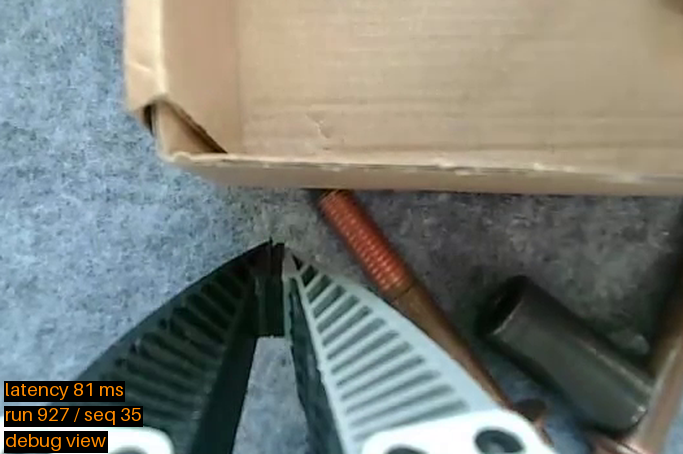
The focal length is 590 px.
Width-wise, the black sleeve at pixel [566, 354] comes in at 15 mm.
